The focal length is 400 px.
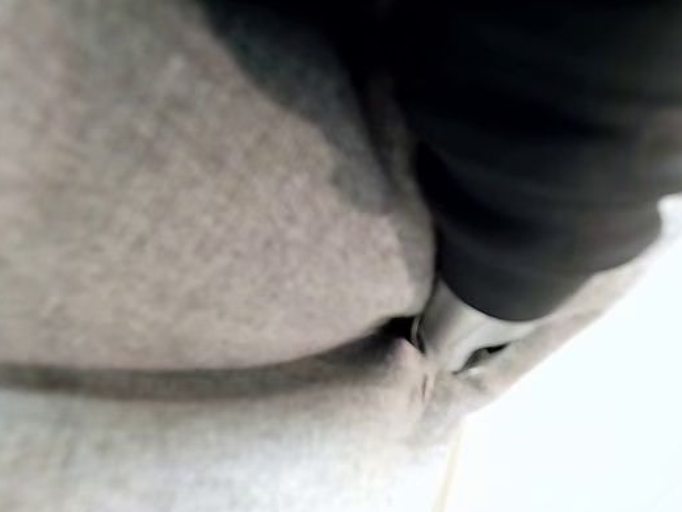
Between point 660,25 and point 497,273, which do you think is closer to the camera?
point 660,25

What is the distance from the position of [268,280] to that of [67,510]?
0.053 m

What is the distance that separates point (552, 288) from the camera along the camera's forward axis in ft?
0.209

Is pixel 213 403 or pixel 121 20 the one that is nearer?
pixel 121 20

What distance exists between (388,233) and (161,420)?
55mm

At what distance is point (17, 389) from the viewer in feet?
0.238

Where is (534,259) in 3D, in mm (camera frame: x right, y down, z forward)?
(31, 0, 60)

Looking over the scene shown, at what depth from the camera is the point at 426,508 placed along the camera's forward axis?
0.109 m

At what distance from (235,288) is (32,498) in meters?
0.050

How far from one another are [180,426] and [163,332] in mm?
19

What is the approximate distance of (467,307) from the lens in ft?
0.235

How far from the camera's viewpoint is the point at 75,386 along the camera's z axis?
0.074 metres

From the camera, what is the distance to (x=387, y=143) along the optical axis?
0.220 ft

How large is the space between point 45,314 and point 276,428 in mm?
44

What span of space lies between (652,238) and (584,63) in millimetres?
31

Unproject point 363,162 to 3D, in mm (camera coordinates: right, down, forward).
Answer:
(4, -16, 68)

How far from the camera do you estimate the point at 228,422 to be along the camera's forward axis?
0.078 meters

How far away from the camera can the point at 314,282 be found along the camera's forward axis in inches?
2.82

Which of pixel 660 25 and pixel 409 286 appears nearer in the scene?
pixel 660 25

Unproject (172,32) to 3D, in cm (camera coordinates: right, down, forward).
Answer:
(-2.1, -2.8, 5.5)

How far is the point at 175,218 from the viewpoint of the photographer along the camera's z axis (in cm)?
6.3
